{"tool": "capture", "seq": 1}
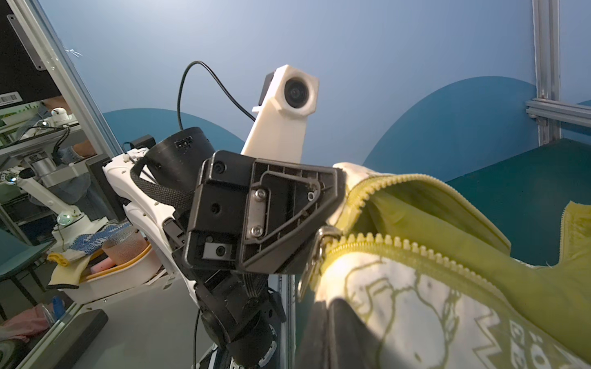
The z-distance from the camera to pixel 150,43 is 0.581 m.
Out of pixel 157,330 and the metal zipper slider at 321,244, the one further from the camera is pixel 157,330.
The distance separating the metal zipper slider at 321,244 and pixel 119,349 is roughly 0.632 m.
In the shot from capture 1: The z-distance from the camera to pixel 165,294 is 0.679 m.
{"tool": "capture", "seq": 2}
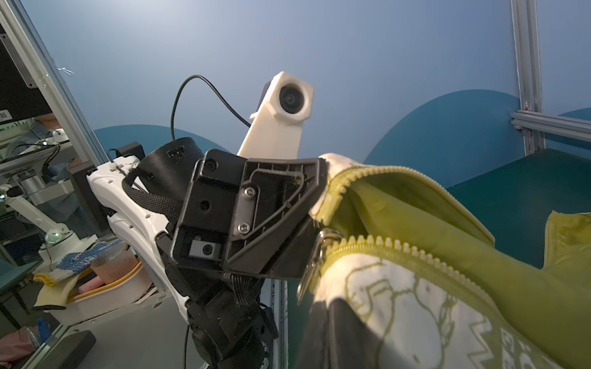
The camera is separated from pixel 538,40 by 0.562 m.
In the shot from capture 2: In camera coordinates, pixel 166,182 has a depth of 0.265 m.
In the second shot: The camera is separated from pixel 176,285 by 0.333 m.
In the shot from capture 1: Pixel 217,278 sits 0.374 m from the camera.
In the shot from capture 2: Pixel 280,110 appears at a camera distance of 0.210 m.
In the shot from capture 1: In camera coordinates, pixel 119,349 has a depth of 0.586 m.
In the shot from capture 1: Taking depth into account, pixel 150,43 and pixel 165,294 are 0.515 m apart.
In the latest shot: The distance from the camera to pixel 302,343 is 0.078 m.
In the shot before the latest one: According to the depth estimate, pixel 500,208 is 0.502 m from the camera.
